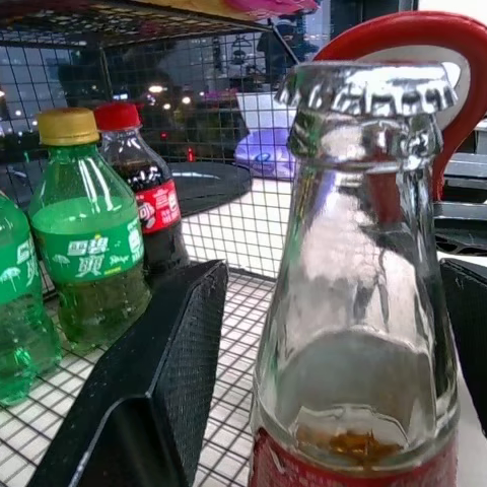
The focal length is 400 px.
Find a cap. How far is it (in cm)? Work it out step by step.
Location: (62, 126)
Edges: (65, 108), (70, 146)
Apparent size = √((70 − 65)² + (146 − 108)²) = 38 px
Physical size ≈ 2.1 cm
Depth = focal length × physical size / apparent size = 400 × 2.1 / 38 = 22.1 cm
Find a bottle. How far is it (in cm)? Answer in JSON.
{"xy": [82, 212], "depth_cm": 23.3}
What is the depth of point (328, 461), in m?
0.079
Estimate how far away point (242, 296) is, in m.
0.348
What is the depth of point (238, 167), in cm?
69.2
